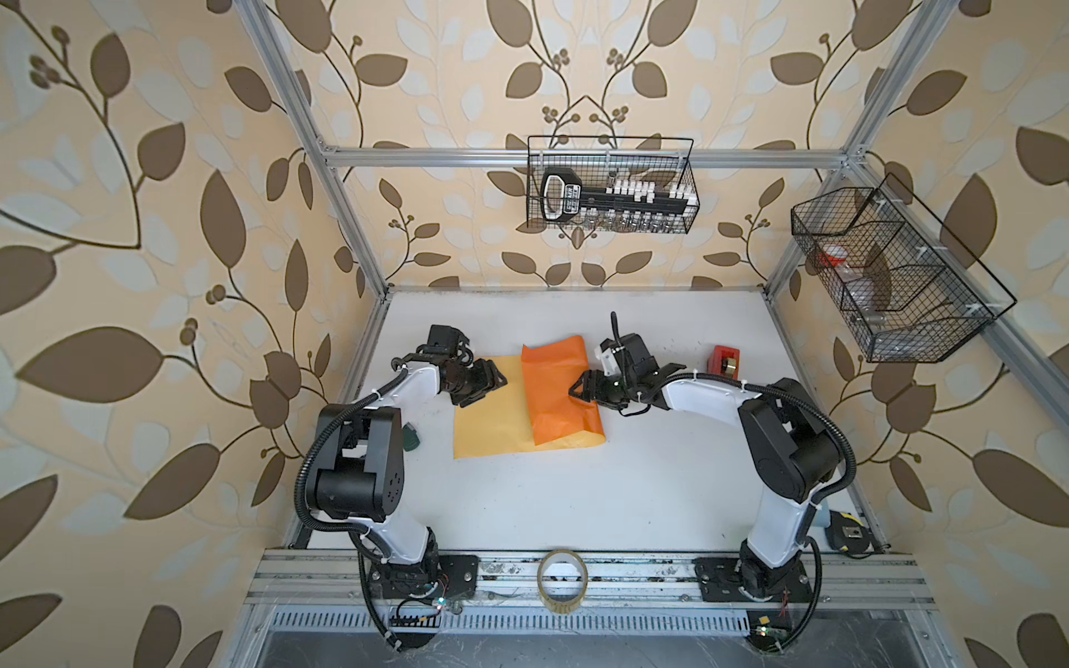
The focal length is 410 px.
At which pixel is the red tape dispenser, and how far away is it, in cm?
(723, 361), 97.9 cm
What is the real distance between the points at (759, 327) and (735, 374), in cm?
25.3
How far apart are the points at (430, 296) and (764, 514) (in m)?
0.994
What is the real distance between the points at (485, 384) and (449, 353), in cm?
11.4
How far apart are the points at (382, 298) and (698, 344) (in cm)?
92.8
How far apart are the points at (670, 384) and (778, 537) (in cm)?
26.1
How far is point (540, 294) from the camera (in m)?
1.220
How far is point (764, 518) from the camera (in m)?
0.603
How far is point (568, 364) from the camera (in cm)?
97.4
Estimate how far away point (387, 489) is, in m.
0.473
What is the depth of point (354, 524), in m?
0.511
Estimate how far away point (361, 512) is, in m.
0.471
